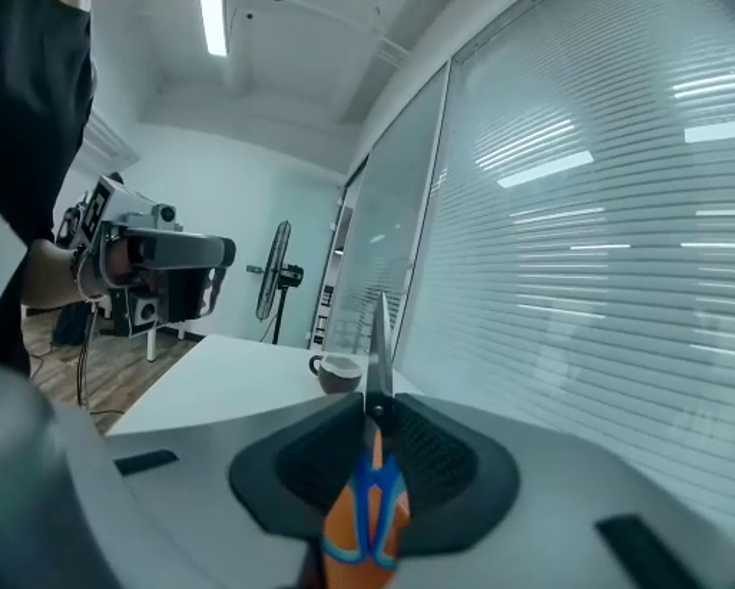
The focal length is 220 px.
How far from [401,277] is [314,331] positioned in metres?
1.813

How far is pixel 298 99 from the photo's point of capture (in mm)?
2111

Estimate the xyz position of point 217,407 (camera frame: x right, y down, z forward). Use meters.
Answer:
(-0.248, 0.186, 0.293)

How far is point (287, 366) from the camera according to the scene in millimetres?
544

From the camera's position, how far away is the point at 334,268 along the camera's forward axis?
2.432m

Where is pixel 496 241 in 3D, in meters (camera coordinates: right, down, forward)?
(0.310, -0.127, 0.460)

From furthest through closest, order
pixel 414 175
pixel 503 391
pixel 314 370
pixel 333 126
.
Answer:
pixel 333 126 → pixel 414 175 → pixel 314 370 → pixel 503 391

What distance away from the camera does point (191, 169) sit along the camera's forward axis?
1.836 meters

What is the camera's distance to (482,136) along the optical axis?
20.92 inches

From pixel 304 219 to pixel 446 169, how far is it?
1953 mm

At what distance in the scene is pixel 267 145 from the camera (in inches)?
82.02

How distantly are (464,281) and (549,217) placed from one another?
261 mm

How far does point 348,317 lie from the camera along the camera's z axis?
4.324ft

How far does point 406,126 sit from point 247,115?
2.234m

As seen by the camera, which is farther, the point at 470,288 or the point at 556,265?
the point at 470,288

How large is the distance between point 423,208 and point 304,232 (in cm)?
185.9

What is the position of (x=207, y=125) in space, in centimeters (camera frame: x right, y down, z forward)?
(-192.8, -197.2, 180.7)

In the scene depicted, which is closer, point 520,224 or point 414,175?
point 520,224

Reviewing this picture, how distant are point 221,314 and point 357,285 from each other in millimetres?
1778

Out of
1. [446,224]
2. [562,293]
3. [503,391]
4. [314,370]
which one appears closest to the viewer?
[562,293]

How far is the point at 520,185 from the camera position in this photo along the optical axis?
15.83 inches

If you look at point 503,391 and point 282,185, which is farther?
point 282,185

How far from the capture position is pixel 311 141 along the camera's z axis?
223.8 cm
